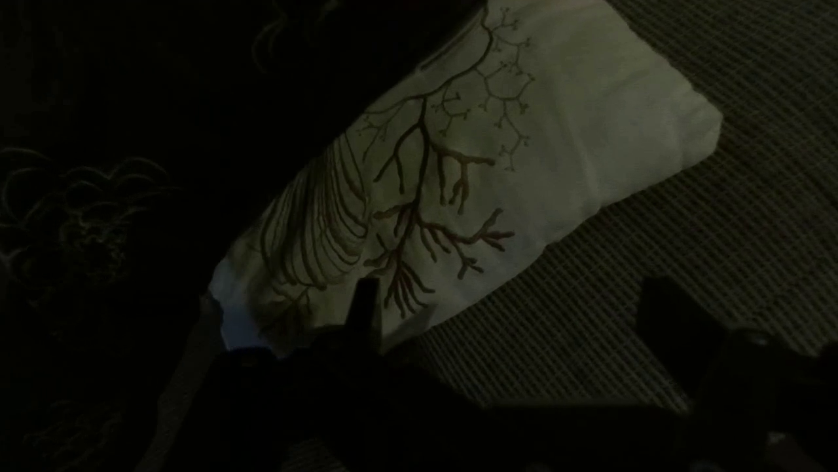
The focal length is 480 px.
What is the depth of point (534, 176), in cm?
27.1
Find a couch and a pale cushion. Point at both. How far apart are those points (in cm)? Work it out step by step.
Couch: at (719, 216), depth ≈ 28.1 cm
Pale cushion: at (556, 131), depth ≈ 26.8 cm
Offset across the image ≈ 11.0 cm
Depth offset = 28.1 − 26.8 = 1.3 cm
Distance = √(offset across the image² + depth offset²) = √(11.0² + 1.3²) = 11.1 cm
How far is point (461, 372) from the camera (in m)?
0.324
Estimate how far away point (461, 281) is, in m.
0.302
